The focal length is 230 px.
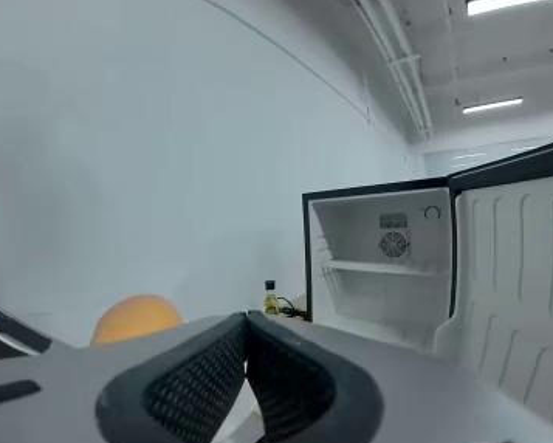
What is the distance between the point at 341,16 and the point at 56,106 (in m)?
2.645

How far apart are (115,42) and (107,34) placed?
3.3 cm

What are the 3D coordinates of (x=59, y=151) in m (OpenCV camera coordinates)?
(-0.494, -0.150, 0.388)

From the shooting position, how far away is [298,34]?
123.5 centimetres

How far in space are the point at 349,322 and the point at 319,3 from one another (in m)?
2.385

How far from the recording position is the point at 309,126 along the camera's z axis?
126.0 centimetres

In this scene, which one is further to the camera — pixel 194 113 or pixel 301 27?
pixel 301 27

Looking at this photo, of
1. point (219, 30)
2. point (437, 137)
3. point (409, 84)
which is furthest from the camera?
point (437, 137)

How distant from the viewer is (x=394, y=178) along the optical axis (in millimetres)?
3002

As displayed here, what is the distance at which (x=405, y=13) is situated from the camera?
2062mm

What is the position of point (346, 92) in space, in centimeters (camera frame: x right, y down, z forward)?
(61.0, -107.3, 177.1)

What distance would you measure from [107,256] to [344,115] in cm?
181.4

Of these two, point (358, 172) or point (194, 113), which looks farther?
point (358, 172)

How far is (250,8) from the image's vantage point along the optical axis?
2.913ft

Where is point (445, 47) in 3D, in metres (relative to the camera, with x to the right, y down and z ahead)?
(2.590, -2.464, 2.537)

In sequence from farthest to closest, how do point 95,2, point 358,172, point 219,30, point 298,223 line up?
1. point 358,172
2. point 298,223
3. point 219,30
4. point 95,2

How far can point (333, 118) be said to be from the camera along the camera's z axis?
1538 mm

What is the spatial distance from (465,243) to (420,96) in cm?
360.8

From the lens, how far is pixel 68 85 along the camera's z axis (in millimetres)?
381

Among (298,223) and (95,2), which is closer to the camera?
(95,2)

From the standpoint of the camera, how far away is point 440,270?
19.58 inches

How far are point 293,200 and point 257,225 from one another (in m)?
0.273

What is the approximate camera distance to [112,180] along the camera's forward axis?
49.6 centimetres
